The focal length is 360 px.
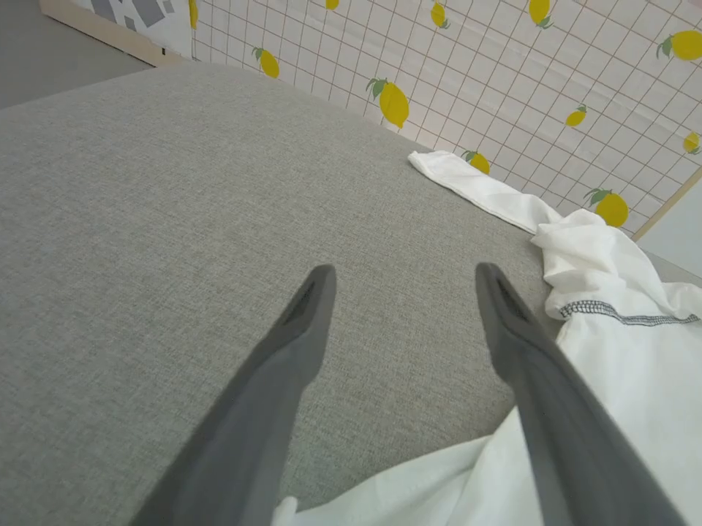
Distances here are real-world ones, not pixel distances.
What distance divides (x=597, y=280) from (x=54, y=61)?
1309mm

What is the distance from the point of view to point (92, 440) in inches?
5.33

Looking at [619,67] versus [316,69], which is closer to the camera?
[619,67]

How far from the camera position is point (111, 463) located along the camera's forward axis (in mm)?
132

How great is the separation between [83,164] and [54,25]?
4.264 feet

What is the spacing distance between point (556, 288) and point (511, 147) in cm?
66.3

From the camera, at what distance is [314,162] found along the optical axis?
286mm

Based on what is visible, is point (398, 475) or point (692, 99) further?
point (692, 99)

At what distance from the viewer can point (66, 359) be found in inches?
5.93

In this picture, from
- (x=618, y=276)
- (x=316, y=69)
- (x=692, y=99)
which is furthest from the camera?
(x=316, y=69)

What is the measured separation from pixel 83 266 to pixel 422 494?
181mm

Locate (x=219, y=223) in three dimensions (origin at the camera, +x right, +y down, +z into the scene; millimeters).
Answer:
(-76, -23, 217)

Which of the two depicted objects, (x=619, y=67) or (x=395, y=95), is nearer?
(x=619, y=67)

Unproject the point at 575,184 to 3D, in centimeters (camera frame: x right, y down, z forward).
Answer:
(52.7, -18.6, 77.9)

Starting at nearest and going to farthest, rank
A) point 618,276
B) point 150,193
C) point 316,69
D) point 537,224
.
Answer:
point 150,193, point 618,276, point 537,224, point 316,69

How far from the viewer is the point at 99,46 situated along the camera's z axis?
1067 millimetres

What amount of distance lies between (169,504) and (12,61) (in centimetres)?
131.6

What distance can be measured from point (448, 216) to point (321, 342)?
207 mm

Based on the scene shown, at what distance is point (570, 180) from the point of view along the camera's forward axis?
78.0 cm

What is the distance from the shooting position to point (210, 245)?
0.20 meters

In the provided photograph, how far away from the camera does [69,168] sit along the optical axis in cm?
22.4

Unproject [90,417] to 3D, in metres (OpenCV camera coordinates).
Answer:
(-0.095, 0.056, 0.140)

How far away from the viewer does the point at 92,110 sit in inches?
10.94
